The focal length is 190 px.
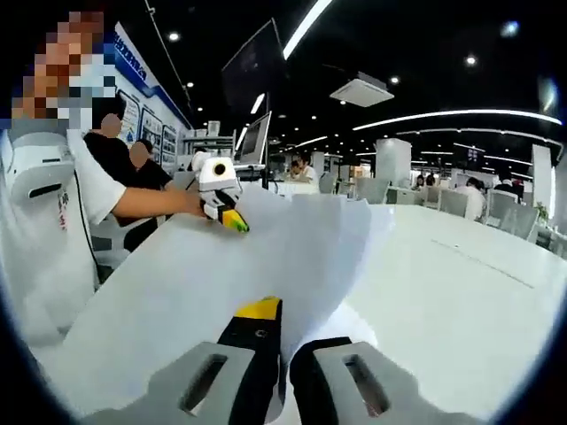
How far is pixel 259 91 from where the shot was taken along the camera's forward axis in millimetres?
733

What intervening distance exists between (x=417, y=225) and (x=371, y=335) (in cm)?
47.8

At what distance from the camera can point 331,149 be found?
5.650 m

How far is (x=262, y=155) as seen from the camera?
2.486ft

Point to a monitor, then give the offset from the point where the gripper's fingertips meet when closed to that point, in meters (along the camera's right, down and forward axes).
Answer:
[257, 136], offset (-0.139, -0.431, 0.701)

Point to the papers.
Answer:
(222, 274)

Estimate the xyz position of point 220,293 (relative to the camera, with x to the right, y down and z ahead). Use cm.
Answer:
(-6.1, 7.5, 16.0)

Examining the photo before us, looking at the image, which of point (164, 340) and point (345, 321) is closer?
point (164, 340)

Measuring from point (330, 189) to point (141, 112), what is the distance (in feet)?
10.391

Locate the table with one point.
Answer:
[461, 292]

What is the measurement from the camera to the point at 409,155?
19.205ft

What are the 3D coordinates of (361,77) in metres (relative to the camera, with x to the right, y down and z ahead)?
(1.259, -2.259, 2.234)

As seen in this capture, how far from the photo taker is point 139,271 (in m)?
0.170

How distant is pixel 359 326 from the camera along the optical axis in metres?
0.120

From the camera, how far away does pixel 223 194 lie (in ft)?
1.186

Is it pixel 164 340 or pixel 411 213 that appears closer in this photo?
pixel 164 340

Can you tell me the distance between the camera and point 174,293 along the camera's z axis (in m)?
0.146

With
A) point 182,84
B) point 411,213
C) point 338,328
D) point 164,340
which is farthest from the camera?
point 182,84

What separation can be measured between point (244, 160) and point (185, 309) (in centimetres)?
90.0

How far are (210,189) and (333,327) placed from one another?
0.326 m
